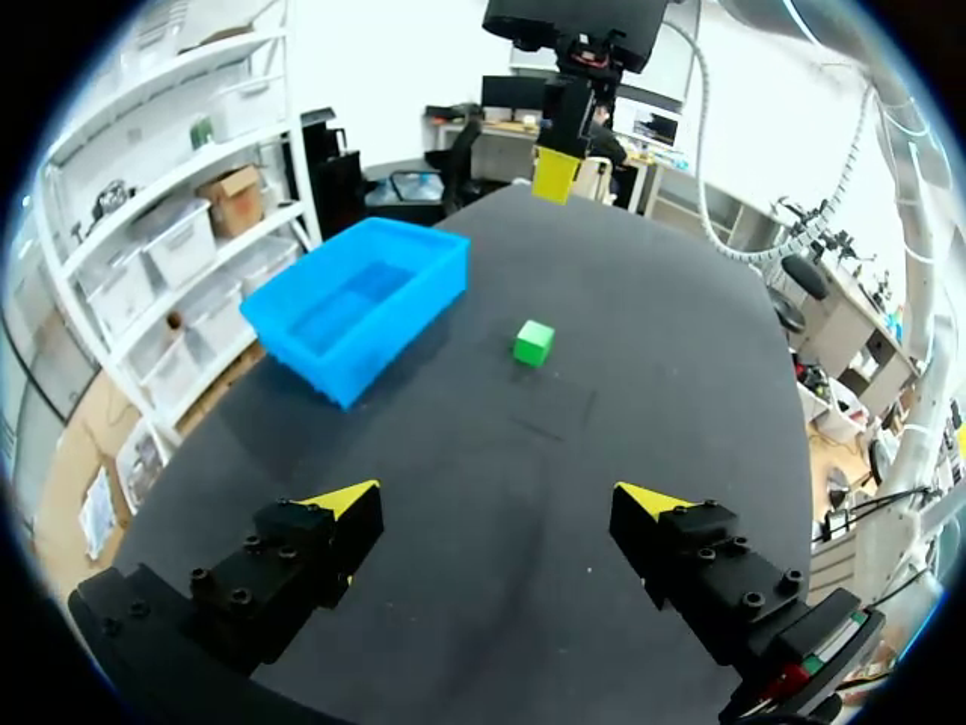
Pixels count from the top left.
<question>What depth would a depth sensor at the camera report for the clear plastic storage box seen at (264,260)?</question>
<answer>107.4 centimetres</answer>
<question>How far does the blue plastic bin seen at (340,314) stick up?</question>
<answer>7.1 centimetres</answer>
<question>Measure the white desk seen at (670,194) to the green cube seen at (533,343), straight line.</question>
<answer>285.2 centimetres</answer>
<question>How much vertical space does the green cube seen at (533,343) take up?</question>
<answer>2.9 centimetres</answer>
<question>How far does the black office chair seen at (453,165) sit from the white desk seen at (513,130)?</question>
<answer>137.6 centimetres</answer>
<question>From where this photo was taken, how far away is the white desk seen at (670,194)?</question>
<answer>219.1 centimetres</answer>
